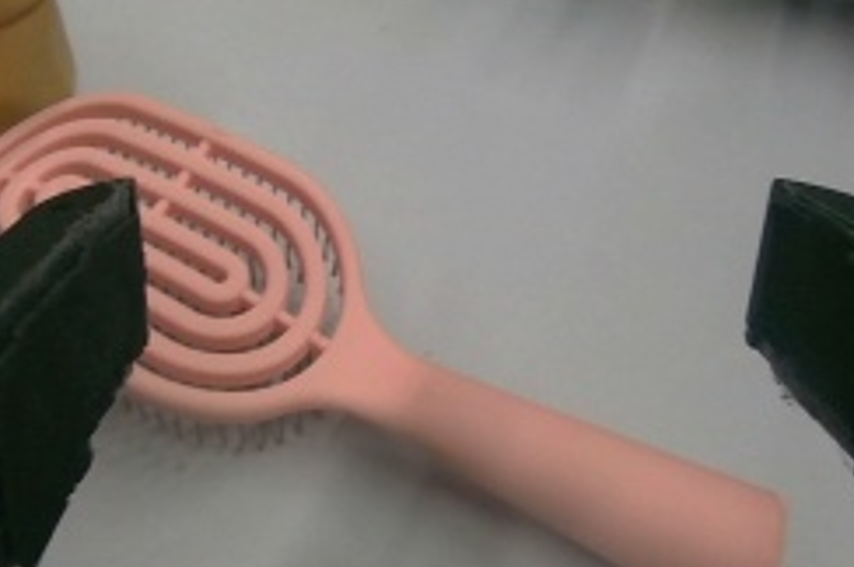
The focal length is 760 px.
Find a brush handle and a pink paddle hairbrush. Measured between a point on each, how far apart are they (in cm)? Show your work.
Brush handle: at (673, 519), depth ≈ 15.7 cm
Pink paddle hairbrush: at (271, 348), depth ≈ 18.0 cm
Difference across the image ≈ 9.2 cm
Depth difference = 18.0 − 15.7 = 2.3 cm
Straight-line distance = √(difference across the image² + depth difference²) = √(9.2² + 2.3²) = 9.5 cm
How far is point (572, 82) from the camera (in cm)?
32.6
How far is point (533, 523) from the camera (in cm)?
18.8
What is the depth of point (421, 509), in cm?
18.7
